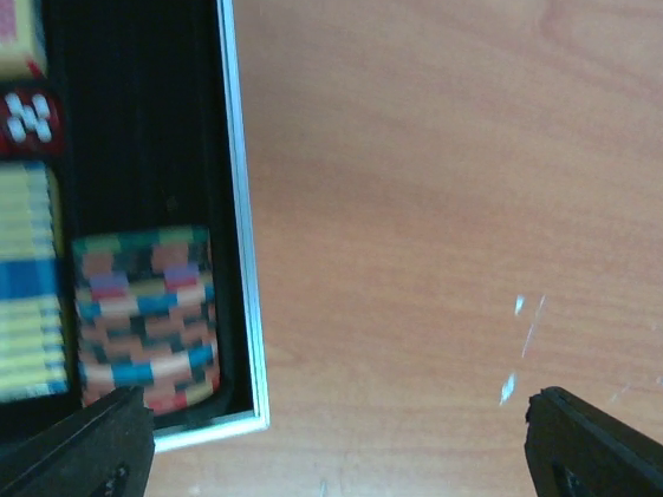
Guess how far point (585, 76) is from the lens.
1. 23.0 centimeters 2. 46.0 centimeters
1

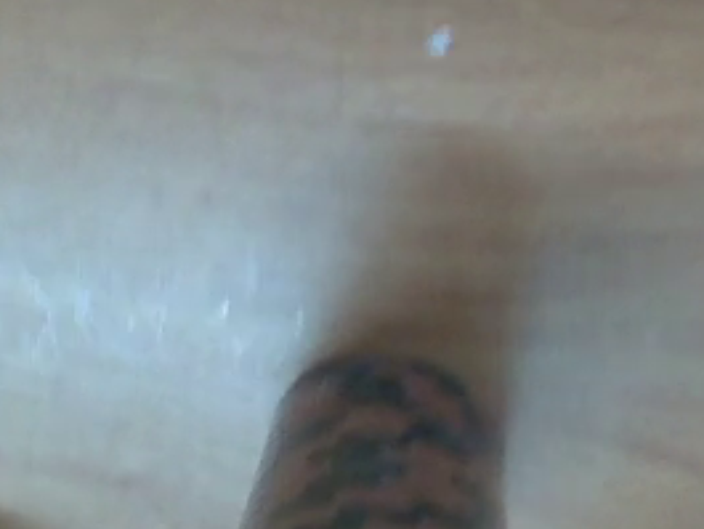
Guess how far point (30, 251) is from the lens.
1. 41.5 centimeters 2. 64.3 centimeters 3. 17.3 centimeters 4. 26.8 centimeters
3

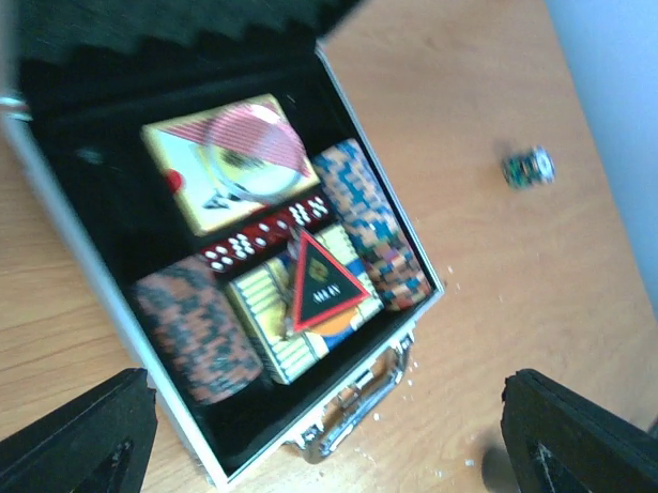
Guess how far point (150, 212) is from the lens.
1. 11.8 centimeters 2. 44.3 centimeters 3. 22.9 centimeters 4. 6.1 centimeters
3

